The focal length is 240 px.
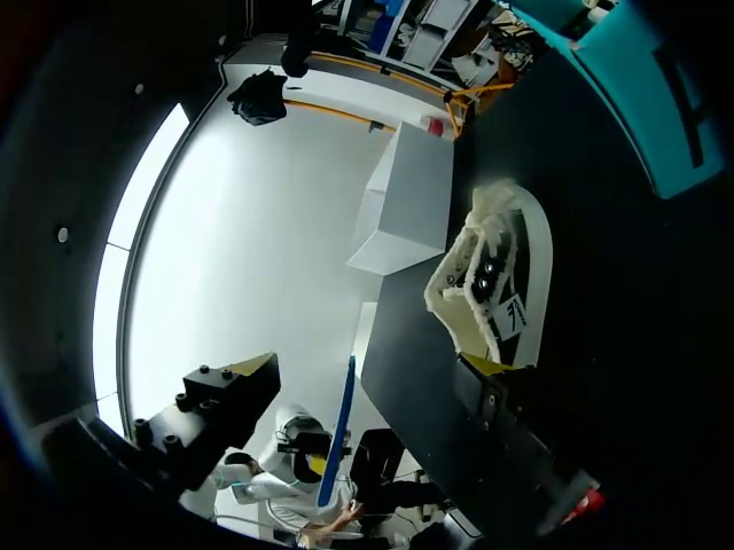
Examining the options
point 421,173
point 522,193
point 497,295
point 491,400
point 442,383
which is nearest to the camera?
point 491,400

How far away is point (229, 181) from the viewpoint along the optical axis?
158.1 centimetres

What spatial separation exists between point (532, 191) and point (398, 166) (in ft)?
0.918

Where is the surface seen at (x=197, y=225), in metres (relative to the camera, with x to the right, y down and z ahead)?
(-1.319, -0.370, 1.486)

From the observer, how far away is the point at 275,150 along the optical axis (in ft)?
5.556

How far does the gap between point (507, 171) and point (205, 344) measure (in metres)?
1.889

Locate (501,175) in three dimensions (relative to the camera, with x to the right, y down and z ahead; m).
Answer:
(0.206, -0.152, 0.313)

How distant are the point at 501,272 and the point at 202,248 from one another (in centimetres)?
188.0

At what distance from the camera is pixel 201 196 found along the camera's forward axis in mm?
1514

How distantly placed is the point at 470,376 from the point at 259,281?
167.6cm

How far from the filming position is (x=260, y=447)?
4.565ft

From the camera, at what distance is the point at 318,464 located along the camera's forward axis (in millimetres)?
265

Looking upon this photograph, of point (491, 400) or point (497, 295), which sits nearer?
point (491, 400)

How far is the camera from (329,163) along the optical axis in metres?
1.772

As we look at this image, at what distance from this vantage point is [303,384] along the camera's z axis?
1529 millimetres

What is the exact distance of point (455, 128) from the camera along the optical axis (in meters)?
1.657

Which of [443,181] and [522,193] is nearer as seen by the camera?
[522,193]

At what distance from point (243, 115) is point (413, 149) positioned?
53.09 inches

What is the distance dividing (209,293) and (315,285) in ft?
2.637

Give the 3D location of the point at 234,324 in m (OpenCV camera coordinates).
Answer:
(-0.943, 0.361, 1.471)

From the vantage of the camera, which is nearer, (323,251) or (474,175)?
(474,175)

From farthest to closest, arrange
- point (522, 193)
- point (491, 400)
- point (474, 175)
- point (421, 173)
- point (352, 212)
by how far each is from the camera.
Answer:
point (352, 212), point (421, 173), point (474, 175), point (522, 193), point (491, 400)

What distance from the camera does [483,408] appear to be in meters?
0.074
